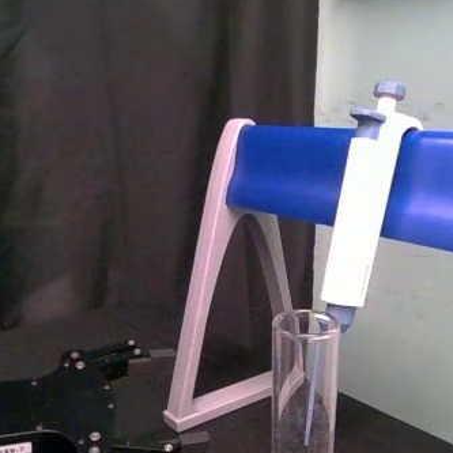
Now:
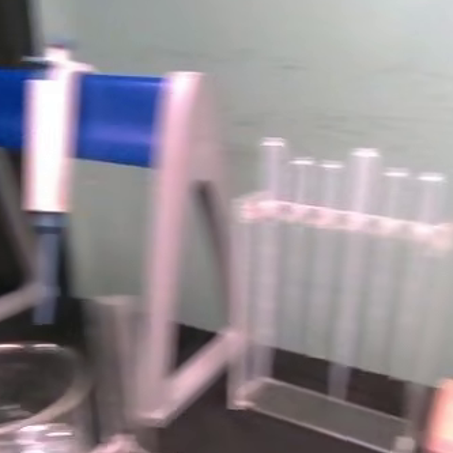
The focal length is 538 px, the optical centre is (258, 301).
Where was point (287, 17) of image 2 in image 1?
out of view
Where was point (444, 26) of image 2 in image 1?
out of view
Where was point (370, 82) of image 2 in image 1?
out of view
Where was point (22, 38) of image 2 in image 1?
[300, 99]
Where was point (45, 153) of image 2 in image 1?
[355, 231]
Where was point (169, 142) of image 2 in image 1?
out of view
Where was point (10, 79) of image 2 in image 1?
[313, 139]
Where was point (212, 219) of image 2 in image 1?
out of view
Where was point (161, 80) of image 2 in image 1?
out of view
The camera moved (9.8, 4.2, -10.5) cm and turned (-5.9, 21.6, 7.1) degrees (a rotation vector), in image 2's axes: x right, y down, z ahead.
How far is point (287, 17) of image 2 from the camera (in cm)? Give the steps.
Match in image 1: out of view, so can't triangulate
Depth by eye ≈ 72.8 cm
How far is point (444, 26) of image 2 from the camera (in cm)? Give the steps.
Match in image 1: out of view, so can't triangulate
Depth by eye ≈ 65.8 cm
